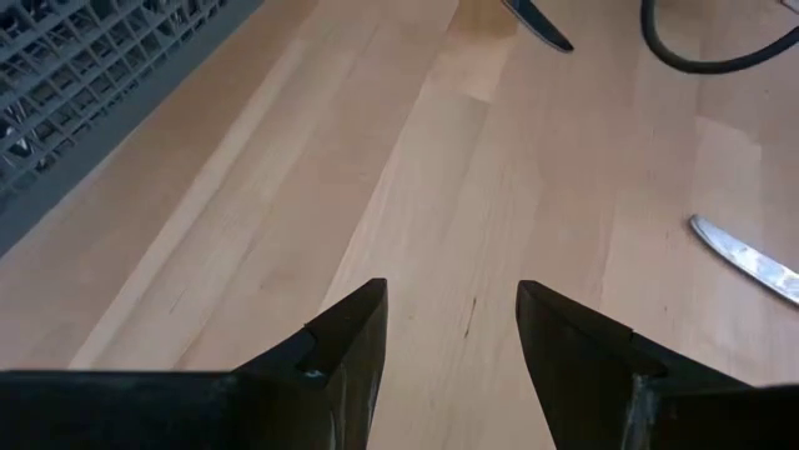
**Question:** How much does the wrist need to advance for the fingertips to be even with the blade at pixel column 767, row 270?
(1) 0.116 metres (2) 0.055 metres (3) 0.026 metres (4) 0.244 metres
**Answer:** 1

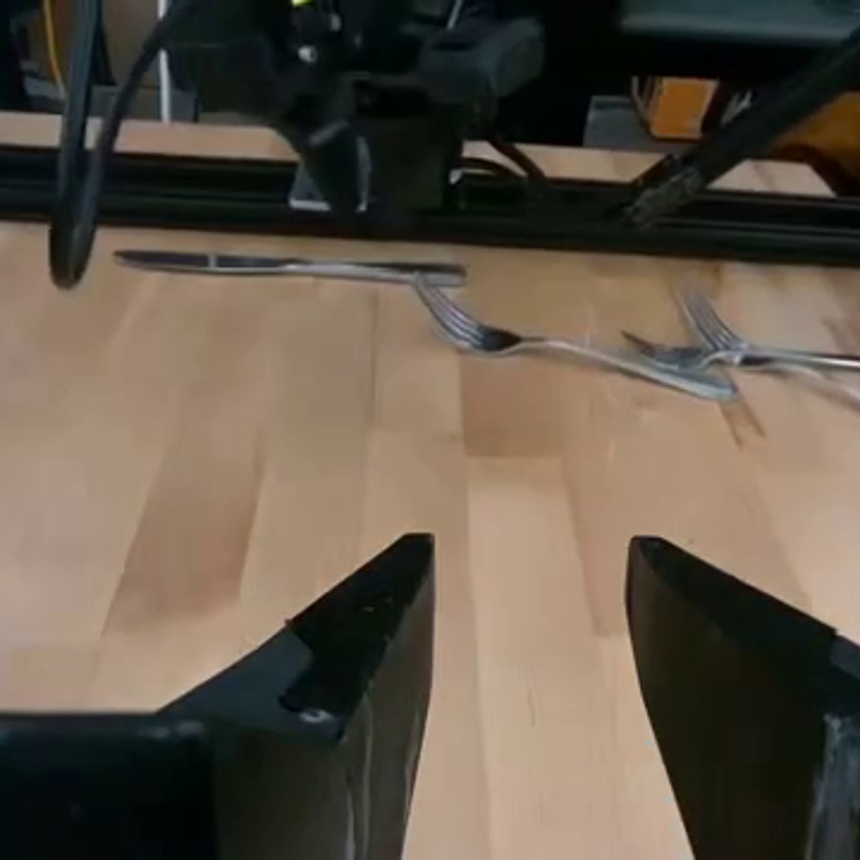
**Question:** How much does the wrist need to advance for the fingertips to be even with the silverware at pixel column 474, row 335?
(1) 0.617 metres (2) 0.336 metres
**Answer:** 2

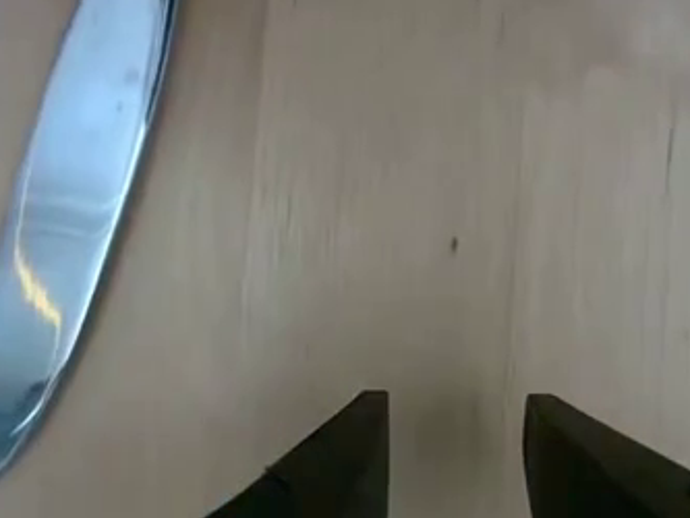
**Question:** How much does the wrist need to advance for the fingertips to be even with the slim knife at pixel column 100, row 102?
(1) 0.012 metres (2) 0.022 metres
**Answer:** 2

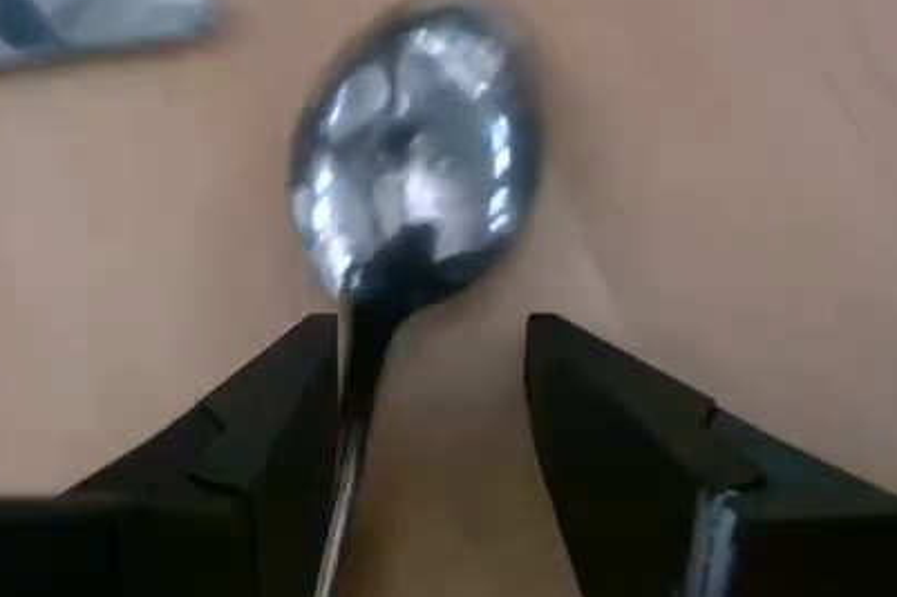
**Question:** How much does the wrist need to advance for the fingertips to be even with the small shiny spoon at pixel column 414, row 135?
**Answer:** 0.014 metres

